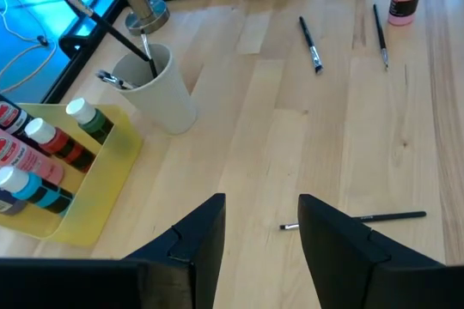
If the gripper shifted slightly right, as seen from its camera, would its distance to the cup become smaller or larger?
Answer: Larger
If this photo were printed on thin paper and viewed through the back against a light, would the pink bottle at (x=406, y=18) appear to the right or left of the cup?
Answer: Left
